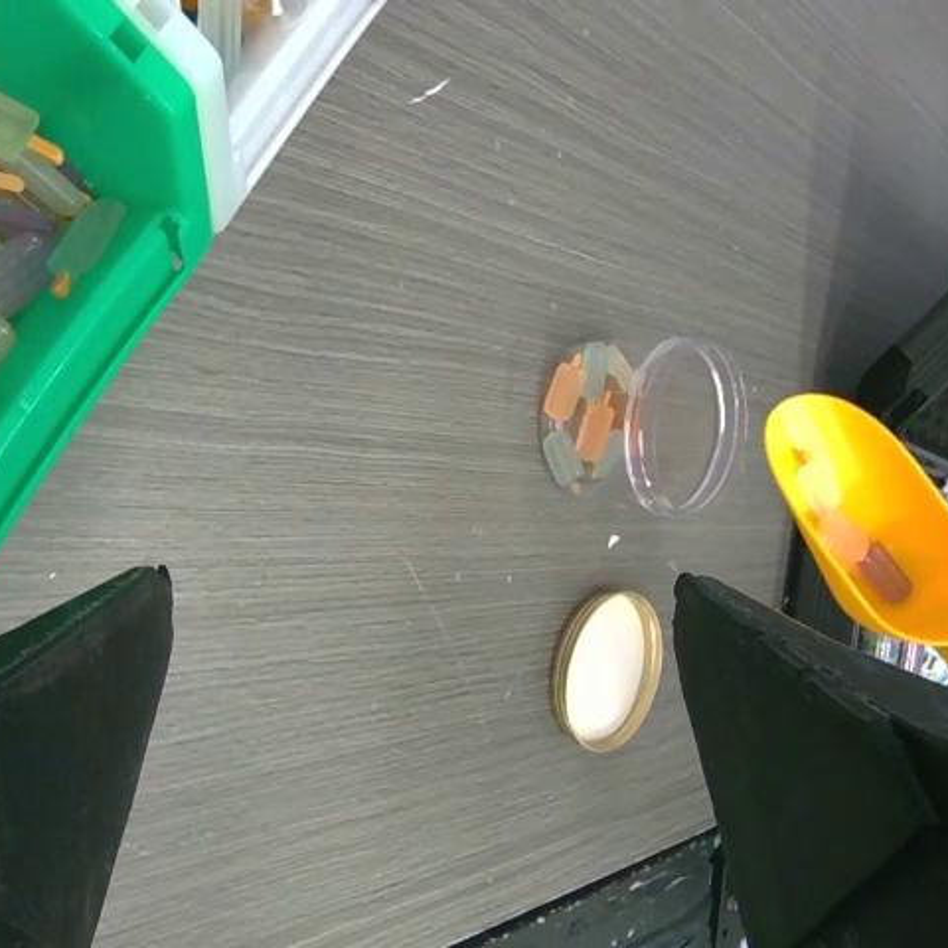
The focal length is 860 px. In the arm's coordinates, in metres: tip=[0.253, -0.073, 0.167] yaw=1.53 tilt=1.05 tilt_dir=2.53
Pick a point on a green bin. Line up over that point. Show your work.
Green bin: at (60, 50)
Spot straight below the gripper: (80, 516)
Error right in the image ≈ -0.027 m
Error up in the image ≈ 0.112 m
Image right, in the arm's axes = (cos(yaw), sin(yaw)) = (cos(1.53), sin(1.53)) = (0.041, 0.999)
Image up, in the arm's axes = (-sin(yaw), cos(yaw)) = (-0.999, 0.041)
Move = error right * image right + error up * image up = -0.027 * (0.041, 0.999) + 0.112 * (-0.999, 0.041) = (-0.113, -0.022) m
Goal = tip + move = (0.253, -0.073) + (-0.113, -0.022) = (0.140, -0.095) m
Length of the move = sqrt((-0.113)^2 + (-0.022)^2) = 0.115 m
Lined up before the move (within 0.02 m)? 0.115 >= 0.02, so no
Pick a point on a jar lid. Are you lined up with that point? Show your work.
Jar lid: at (605, 676)
Spot straight below the gripper: (80, 516)
Error right in the image ≈ 0.277 m
Error up in the image ≈ -0.106 m
Image right, in the arm's axes = (cos(yaw), sin(yaw)) = (cos(1.53), sin(1.53)) = (0.041, 0.999)
Image up, in the arm's axes = (-sin(yaw), cos(yaw)) = (-0.999, 0.041)
Move = error right * image right + error up * image up = 0.277 * (0.041, 0.999) + (-0.106) * (-0.999, 0.041) = (0.117, 0.272) m
Goal = tip + move = (0.253, -0.073) + (0.117, 0.272) = (0.370, 0.199) m
Length of the move = sqrt(0.117^2 + 0.272^2) = 0.296 m
Lined up (within 0.02 m)? 0.296 >= 0.02, so no
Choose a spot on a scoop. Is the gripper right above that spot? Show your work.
Scoop: at (850, 474)
Spot straight below the gripper: (80, 516)
Error right in the image ≈ 0.280 m
Error up in the image ≈ 0.007 m
Image right, in the arm's axes = (cos(yaw), sin(yaw)) = (cos(1.53), sin(1.53)) = (0.041, 0.999)
Image up, in the arm's axes = (-sin(yaw), cos(yaw)) = (-0.999, 0.041)
Move = error right * image right + error up * image up = 0.280 * (0.041, 0.999) + 0.007 * (-0.999, 0.041) = (0.004, 0.280) m
Goal = tip + move = (0.253, -0.073) + (0.004, 0.280) = (0.257, 0.207) m
Length of the move = sqrt(0.004^2 + 0.280^2) = 0.280 m
Lined up (within 0.02 m)? 0.280 >= 0.02, so no
